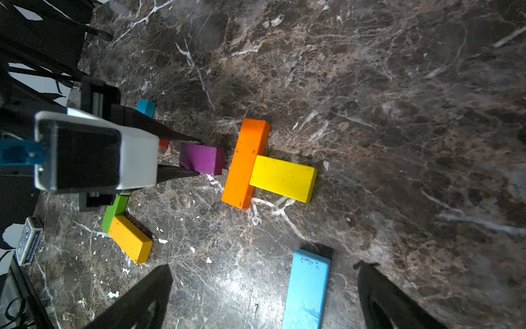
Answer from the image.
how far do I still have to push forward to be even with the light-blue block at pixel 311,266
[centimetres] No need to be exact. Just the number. 4
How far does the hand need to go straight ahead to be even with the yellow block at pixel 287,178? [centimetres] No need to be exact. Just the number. 9
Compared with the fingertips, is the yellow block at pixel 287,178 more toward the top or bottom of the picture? top
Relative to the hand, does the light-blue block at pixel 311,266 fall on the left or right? right
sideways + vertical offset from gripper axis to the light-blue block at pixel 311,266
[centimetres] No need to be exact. 4 to the right; 4 down
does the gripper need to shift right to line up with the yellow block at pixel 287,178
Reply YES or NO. YES
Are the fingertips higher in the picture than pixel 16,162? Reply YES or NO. NO
